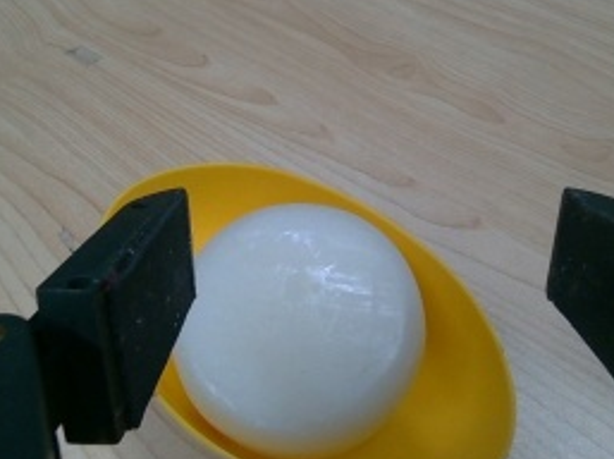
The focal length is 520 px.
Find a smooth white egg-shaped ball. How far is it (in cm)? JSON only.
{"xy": [299, 347], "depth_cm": 12.3}
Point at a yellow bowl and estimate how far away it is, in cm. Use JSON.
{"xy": [440, 445], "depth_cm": 12.8}
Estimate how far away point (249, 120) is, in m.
0.26
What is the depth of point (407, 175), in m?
0.23
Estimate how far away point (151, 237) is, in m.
0.08
